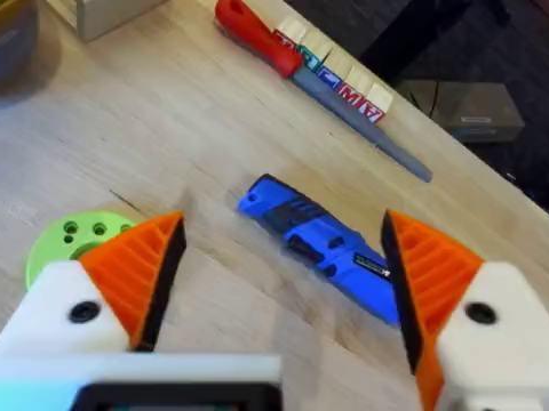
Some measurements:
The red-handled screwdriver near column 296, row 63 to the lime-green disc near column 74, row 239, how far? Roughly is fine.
Somewhere around 283 millimetres.
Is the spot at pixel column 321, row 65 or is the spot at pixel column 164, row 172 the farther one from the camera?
Probably the spot at pixel column 321, row 65.
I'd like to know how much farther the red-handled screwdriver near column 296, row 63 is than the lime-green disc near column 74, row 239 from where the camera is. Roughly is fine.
Around 143 millimetres deeper.
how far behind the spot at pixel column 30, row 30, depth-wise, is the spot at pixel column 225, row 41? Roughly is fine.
I'd say 148 millimetres.
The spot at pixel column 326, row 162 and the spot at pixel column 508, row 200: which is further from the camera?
It would be the spot at pixel column 508, row 200.
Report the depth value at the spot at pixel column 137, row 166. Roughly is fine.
It's roughly 360 millimetres from the lens.
